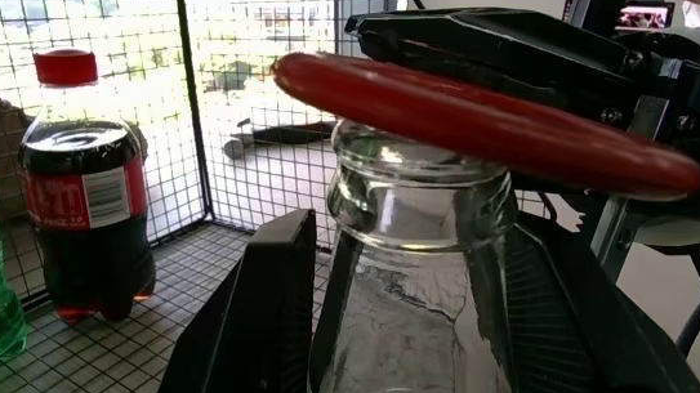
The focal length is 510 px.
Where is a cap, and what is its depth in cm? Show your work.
Position in the image: (63, 66)
Opposite edges: (65, 49), (65, 85)
Size in the image = 85 - 49 = 36 px
Real size ≈ 1.9 cm
Depth = focal length · real size / size in the image = 510 · 1.9 / 36 = 26.9 cm
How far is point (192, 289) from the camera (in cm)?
34.7
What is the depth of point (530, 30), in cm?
10.3
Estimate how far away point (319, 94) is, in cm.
5.4
